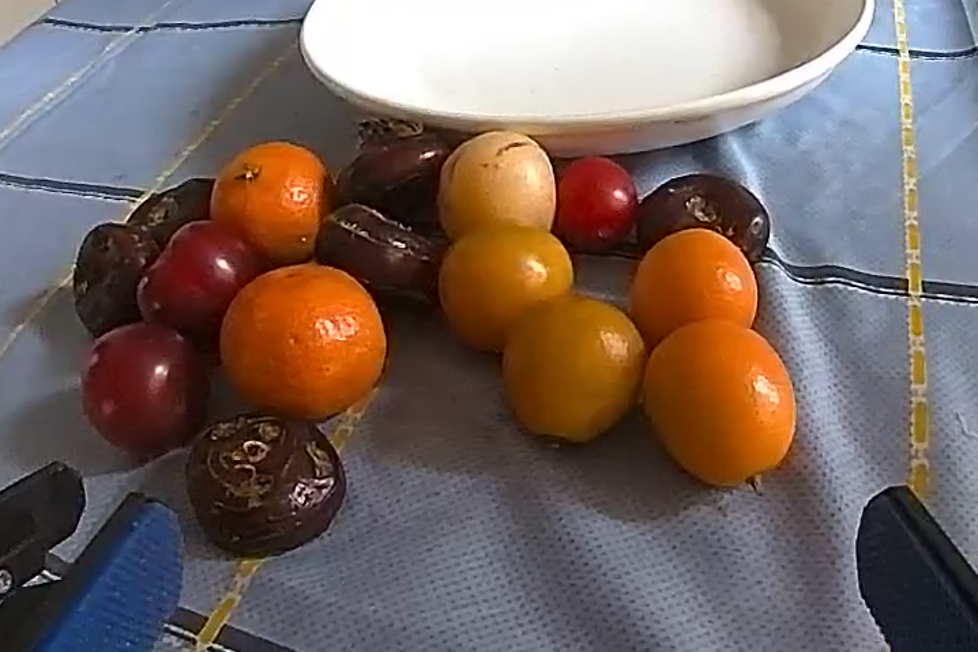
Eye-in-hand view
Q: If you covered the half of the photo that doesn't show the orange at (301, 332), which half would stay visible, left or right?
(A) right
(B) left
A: (B) left
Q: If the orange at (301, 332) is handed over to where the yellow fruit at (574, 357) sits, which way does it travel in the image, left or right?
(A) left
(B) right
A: (B) right
